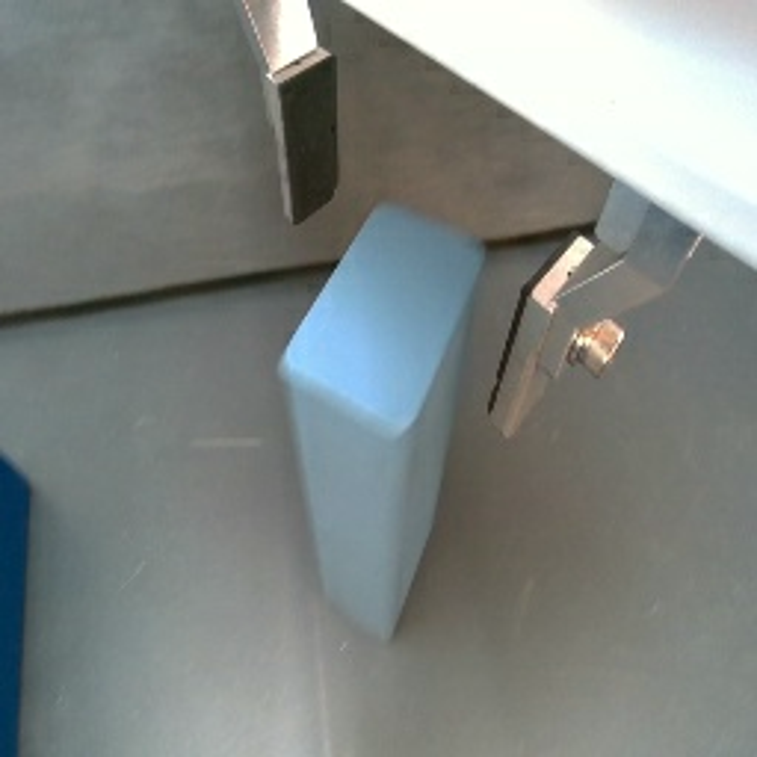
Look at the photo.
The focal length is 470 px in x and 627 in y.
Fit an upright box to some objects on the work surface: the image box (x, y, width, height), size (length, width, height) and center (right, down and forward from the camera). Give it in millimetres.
light blue block: [281, 207, 204, 432], [41, 27, 100], [2, 21, 130] mm

